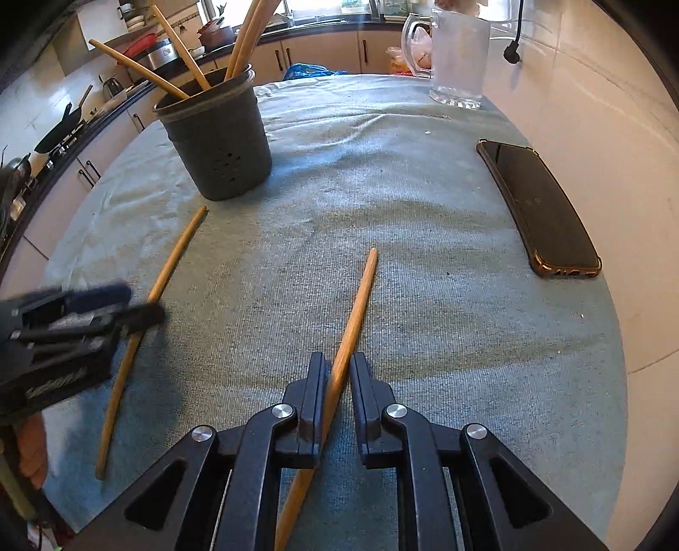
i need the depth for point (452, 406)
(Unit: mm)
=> 110 millimeters
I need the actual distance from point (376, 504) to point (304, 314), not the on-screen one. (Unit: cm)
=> 10.7 centimeters
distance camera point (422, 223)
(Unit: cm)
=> 16.5 centimeters
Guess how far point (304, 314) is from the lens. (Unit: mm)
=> 142 millimeters
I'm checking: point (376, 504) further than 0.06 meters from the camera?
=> Yes
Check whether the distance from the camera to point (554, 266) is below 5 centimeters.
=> No
